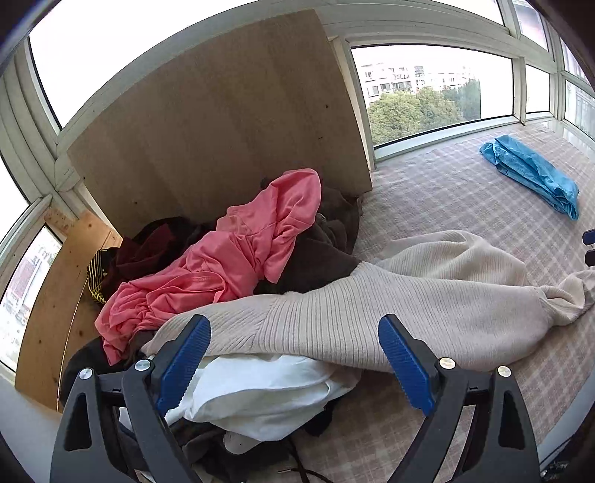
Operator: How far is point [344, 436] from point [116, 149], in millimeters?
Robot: 557
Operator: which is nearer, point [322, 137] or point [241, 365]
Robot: point [241, 365]
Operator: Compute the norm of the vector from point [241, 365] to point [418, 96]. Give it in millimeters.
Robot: 687
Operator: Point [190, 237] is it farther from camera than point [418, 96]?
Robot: No.
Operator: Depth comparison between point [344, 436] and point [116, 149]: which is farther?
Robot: point [116, 149]
